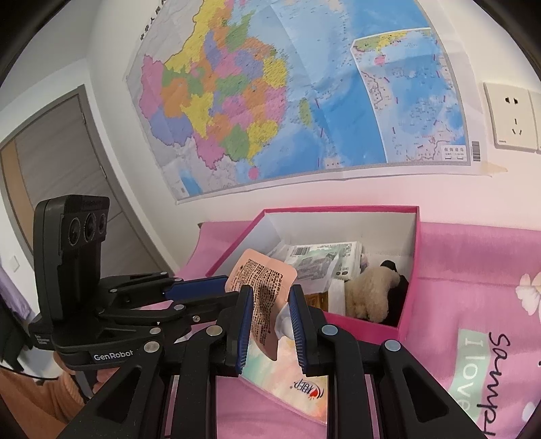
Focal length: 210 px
The actual distance between pixel (x=272, y=325) and the box near (x=360, y=327) is close to 3 inches.
The actual distance between pixel (x=138, y=117) and the beige plush toy near (x=369, y=297) is close to 36 inches.
The actual distance between pixel (x=267, y=114) and pixel (x=318, y=122) is close to 4 inches.
The actual distance between pixel (x=210, y=355) and pixel (x=344, y=102) is close to 12 inches.
